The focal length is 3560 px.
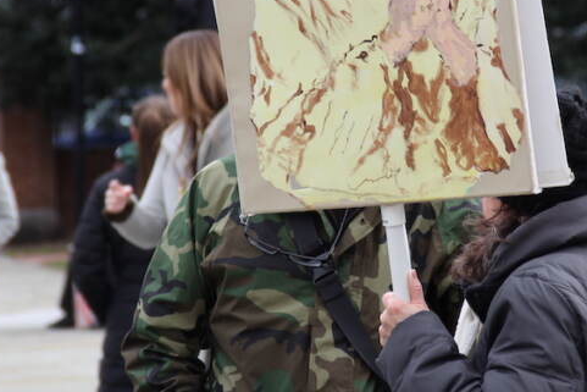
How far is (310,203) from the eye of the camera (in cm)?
706

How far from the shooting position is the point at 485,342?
6.63 m

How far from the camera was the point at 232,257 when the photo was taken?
26.0 ft

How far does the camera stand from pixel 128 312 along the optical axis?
14525 millimetres

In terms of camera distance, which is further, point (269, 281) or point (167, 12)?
point (167, 12)

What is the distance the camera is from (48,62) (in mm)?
60681

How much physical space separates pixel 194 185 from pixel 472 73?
4.68 ft

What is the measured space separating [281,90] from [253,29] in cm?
15

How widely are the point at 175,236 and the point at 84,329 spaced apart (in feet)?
82.6

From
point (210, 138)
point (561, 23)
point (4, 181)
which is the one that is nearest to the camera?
point (210, 138)

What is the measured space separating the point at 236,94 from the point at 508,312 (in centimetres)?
101

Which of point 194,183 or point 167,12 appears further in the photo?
point 167,12

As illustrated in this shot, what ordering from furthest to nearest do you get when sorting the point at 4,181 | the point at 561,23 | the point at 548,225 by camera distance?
the point at 561,23 → the point at 4,181 → the point at 548,225

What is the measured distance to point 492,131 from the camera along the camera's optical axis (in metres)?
6.80

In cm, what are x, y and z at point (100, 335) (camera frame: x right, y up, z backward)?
(-173, -125, -3203)

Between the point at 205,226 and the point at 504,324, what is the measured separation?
5.74 feet

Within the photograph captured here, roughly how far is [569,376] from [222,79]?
588 cm

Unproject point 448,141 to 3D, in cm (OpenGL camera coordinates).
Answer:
(30, 11, -692)

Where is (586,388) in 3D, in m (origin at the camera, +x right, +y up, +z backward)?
(0.53, -0.35, -6.38)

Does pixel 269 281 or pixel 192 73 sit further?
pixel 192 73

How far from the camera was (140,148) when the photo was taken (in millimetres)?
14900

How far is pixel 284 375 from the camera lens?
7.81 metres

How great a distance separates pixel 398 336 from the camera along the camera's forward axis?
266 inches
